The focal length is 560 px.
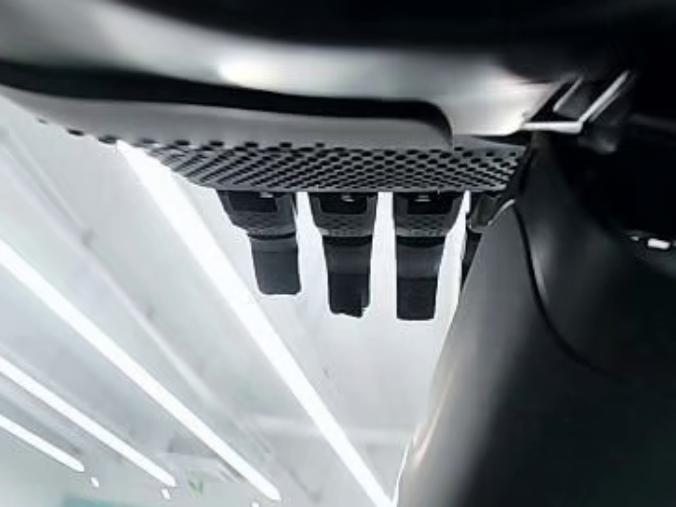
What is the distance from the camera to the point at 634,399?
2.46 inches

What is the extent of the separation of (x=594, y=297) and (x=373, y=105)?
3.5 centimetres

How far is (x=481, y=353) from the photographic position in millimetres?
76

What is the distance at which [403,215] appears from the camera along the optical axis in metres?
0.135

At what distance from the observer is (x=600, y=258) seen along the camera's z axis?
6.2 cm

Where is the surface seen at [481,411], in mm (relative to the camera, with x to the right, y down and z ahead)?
(20, 21, 74)

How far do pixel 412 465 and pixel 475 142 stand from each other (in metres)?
0.053

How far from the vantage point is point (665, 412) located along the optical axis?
62 mm

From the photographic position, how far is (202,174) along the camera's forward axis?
102mm

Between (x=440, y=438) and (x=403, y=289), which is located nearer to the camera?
(x=440, y=438)

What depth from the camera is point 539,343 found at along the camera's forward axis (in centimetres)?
6.8

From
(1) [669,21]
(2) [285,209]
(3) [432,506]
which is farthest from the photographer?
(2) [285,209]

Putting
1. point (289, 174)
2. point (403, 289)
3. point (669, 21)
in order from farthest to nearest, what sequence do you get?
point (403, 289) > point (289, 174) > point (669, 21)

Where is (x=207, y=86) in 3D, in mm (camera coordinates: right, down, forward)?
(-15, -19, 68)

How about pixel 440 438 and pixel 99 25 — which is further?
pixel 440 438

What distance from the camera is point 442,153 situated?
0.089 meters

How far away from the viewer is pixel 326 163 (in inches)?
3.79

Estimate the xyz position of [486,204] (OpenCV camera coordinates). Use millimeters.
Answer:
(30, -10, 112)

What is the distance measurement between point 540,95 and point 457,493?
0.178 ft

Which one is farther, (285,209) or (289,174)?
(285,209)

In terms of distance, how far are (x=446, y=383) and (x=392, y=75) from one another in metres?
0.045

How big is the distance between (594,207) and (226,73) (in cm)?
4.4

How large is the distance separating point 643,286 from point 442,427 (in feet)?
0.122
